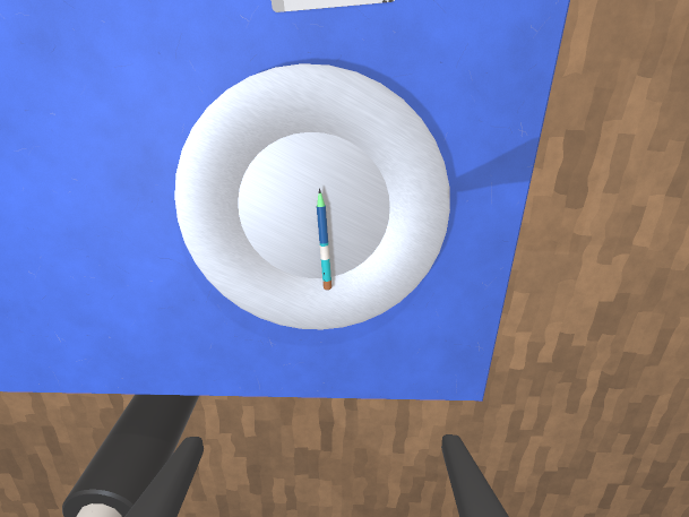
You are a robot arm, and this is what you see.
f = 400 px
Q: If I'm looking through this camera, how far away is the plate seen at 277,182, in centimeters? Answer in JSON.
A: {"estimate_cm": 32.6}
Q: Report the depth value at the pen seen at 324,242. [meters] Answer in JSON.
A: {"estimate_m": 0.336}
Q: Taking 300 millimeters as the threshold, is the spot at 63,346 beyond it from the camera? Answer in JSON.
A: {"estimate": true}
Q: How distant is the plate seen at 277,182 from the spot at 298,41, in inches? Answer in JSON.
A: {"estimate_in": 4.1}
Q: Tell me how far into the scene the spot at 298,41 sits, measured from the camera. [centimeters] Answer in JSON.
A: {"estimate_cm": 28.8}
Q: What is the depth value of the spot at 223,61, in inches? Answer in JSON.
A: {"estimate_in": 11.6}
